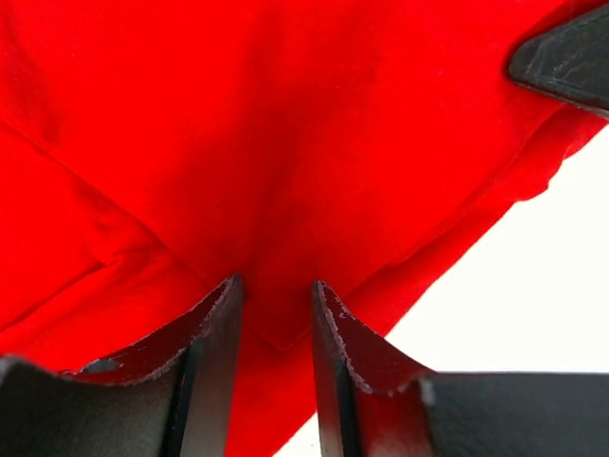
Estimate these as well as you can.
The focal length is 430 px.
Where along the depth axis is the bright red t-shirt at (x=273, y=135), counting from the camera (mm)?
About 142 millimetres.

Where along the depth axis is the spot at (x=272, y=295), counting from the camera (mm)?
About 151 millimetres.

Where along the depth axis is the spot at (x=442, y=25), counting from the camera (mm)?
About 149 millimetres.

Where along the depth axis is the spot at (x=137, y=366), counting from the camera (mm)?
About 73 millimetres.

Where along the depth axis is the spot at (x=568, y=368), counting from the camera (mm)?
About 217 millimetres.

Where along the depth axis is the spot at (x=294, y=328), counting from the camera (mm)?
About 157 millimetres.

